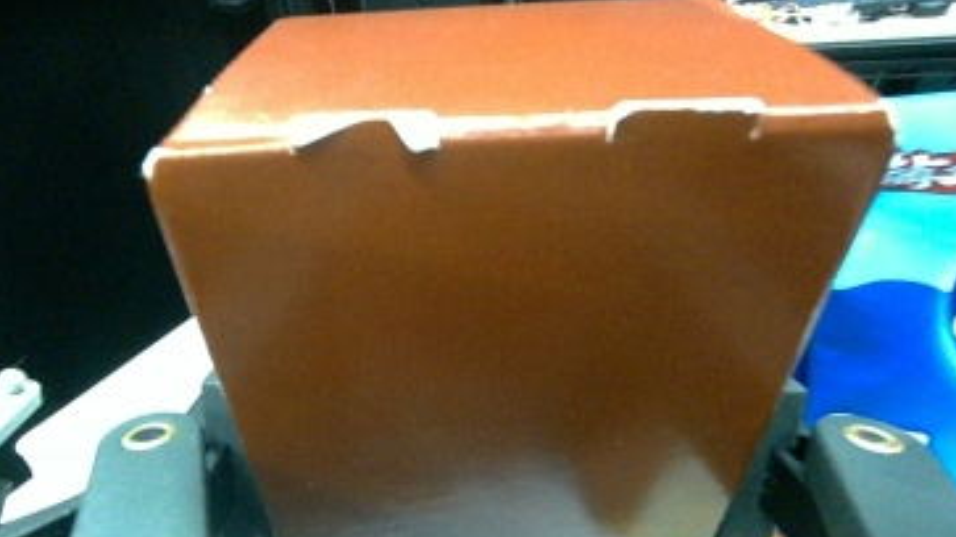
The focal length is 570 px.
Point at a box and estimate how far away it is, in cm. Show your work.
Position in the image: (512, 304)
Opposite edges: (201, 325), (822, 293)
Apparent span = sqrt((822 - 201)^2 + (325 - 293)^2) = 622 px
Physical span ≈ 5.8 cm
Depth = focal length * physical span / apparent span = 570 * 5.8 / 622 = 5.3 cm
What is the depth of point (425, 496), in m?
0.07
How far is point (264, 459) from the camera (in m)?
0.07
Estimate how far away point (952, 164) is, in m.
0.15
